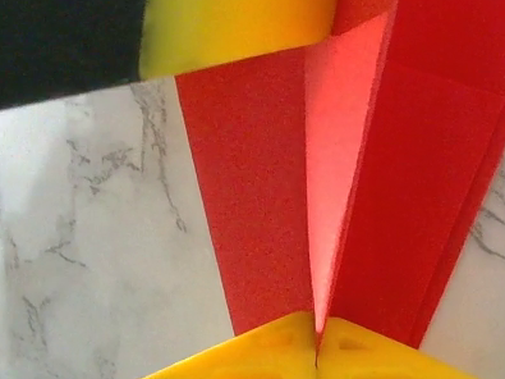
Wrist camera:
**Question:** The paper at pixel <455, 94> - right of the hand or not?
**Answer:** Yes.

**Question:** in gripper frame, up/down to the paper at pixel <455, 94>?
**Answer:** Up: 44 mm.

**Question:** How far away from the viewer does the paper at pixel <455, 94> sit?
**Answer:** 86 mm.

